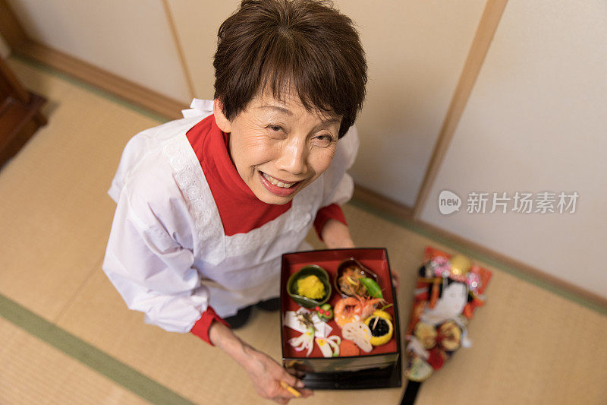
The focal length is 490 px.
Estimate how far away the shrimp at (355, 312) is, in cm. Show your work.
Opposite edges: (334, 314), (383, 300)
Real span ≈ 10.8 cm
Span in pixels = √((383 − 334)² + (314 − 300)²) = 51 px
Distance from the camera = focal length × real span / span in pixels = 490 × 10.8 / 51 = 103.8 cm
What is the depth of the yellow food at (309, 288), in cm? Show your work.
Opposite edges: (297, 286), (324, 286)
Real span ≈ 5.8 cm
Span in pixels = 324 − 297 = 27 px
Distance from the camera = focal length × real span / span in pixels = 490 × 5.8 / 27 = 105.3 cm
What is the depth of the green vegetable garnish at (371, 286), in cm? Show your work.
Opposite edges: (359, 279), (383, 298)
Real span ≈ 6.6 cm
Span in pixels = √((383 − 359)² + (298 − 279)²) = 31 px
Distance from the camera = focal length × real span / span in pixels = 490 × 6.6 / 31 = 104.3 cm
